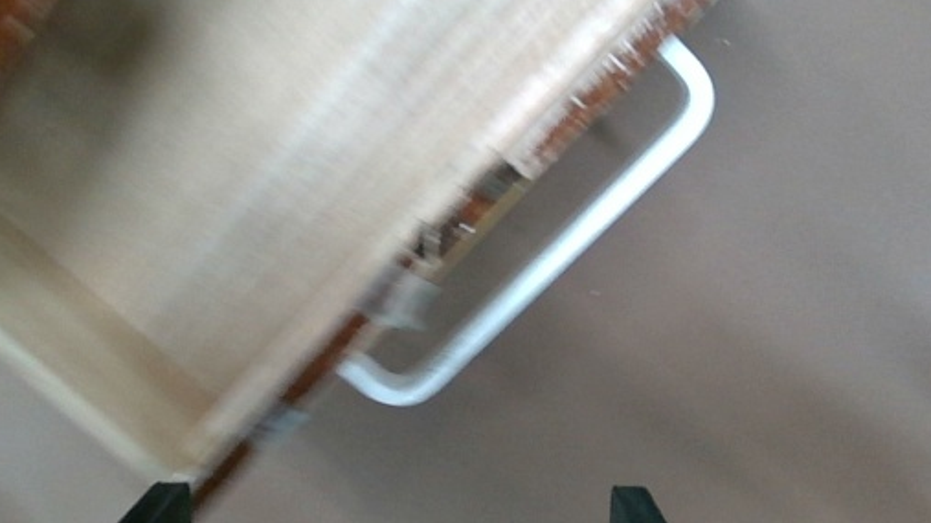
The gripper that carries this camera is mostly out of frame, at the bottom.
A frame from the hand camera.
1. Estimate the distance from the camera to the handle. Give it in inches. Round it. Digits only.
11
